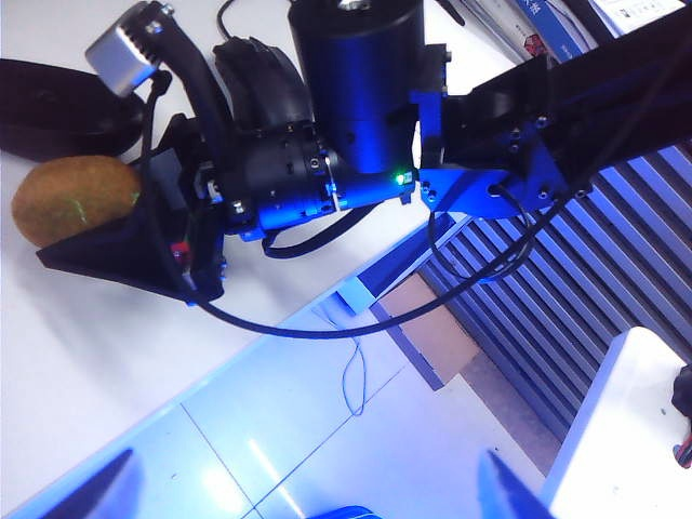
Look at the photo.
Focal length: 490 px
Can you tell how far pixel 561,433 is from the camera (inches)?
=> 51.9 in
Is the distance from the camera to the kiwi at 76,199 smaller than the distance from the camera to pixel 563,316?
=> yes
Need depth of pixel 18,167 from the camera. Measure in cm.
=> 30.5 cm
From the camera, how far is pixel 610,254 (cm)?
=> 100.9 cm
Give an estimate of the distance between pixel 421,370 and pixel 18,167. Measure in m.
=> 1.098 m
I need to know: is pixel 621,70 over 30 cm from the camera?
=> no
